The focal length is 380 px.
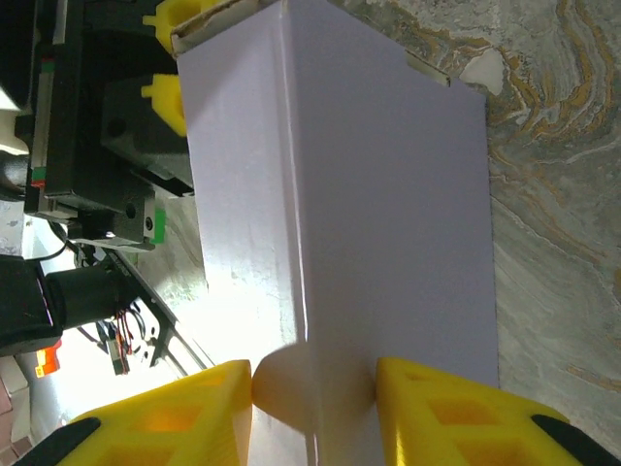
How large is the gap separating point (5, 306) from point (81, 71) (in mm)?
304

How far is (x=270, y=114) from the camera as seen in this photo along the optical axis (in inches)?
3.25

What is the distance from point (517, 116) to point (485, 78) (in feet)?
0.079

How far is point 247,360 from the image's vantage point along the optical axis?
9.0 cm

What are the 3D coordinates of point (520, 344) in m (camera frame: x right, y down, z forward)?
(0.102, 0.054, 0.183)

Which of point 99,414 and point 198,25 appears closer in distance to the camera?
point 99,414

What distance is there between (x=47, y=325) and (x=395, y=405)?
0.383 metres

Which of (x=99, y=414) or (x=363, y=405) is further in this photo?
(x=363, y=405)

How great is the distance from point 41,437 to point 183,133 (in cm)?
86.1

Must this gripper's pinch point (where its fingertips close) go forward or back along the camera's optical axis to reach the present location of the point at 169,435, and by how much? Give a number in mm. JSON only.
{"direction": "back", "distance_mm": 33}

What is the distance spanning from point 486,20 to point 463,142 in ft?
0.223

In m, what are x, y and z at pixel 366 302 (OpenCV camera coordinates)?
(0.014, 0.018, 0.098)

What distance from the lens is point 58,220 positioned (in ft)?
0.423

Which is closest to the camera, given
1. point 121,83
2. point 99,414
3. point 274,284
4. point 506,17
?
point 99,414

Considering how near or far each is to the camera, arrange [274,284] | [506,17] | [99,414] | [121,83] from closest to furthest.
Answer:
[99,414]
[274,284]
[121,83]
[506,17]

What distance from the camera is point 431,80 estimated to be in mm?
133

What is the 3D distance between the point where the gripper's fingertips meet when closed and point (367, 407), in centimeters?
1.7

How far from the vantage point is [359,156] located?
97mm

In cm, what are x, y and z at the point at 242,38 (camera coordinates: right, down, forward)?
(-1.6, -4.4, 8.5)

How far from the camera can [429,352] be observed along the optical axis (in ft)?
0.414

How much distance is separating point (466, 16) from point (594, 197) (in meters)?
0.103

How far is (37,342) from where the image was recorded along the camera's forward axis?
1.146ft

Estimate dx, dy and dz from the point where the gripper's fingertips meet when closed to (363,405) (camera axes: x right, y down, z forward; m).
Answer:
(0.012, 0.008, 0.002)

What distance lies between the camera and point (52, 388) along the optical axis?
24.78 inches

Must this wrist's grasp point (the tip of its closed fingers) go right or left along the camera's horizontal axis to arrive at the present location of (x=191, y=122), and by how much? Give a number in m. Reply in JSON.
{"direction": "left", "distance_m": 0.033}

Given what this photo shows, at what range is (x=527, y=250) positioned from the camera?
177 millimetres
